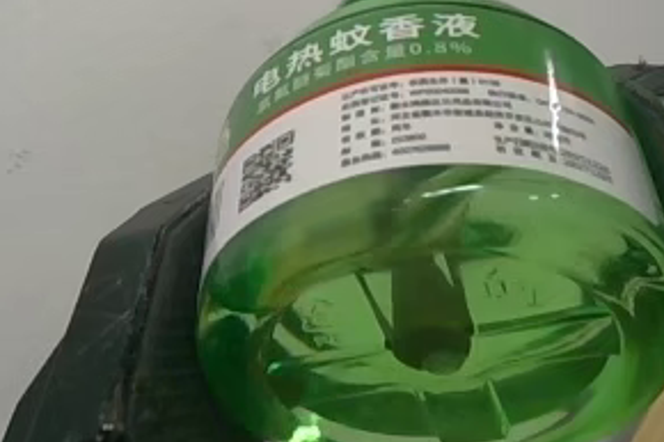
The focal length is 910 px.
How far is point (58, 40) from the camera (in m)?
0.22
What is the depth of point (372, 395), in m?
0.08
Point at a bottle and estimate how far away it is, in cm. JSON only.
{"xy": [443, 294], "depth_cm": 7.3}
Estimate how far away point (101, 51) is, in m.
0.23
